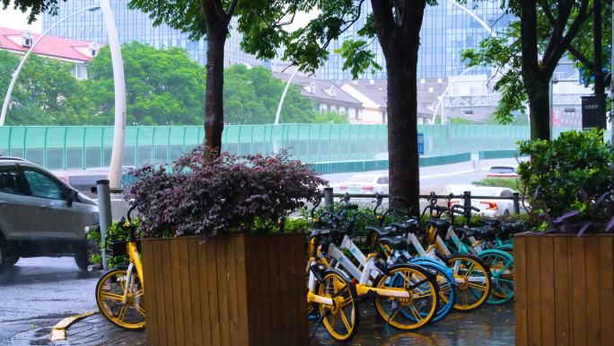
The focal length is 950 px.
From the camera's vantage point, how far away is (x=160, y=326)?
7.37 meters

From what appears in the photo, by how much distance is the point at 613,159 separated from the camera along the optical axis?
647cm

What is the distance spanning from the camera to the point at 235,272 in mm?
6828

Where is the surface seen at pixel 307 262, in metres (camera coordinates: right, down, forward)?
(0.00, 0.79, 8.39)

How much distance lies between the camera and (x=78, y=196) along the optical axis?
15.7 metres

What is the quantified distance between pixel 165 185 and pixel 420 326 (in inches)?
101

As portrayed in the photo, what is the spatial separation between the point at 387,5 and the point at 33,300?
21.4 feet

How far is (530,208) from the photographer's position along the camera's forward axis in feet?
21.2

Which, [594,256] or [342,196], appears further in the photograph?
[342,196]

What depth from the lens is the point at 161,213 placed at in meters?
7.30

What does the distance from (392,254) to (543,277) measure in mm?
3204

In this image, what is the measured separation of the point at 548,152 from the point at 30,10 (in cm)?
825

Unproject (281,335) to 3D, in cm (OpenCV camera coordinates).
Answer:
(-19, 122, 710)

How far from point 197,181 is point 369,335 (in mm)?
2333

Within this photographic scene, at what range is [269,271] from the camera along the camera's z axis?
700cm

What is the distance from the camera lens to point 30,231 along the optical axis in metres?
14.8

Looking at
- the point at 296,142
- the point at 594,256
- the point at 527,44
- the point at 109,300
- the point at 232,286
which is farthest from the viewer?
the point at 296,142

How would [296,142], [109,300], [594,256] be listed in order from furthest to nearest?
[296,142]
[109,300]
[594,256]

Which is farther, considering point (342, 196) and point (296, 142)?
point (296, 142)

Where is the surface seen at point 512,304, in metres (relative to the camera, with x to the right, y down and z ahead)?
(2.19, 1.40, 10.11)

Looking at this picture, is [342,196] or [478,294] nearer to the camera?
[478,294]

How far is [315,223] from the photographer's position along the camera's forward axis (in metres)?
8.97

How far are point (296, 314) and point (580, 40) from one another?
2147cm
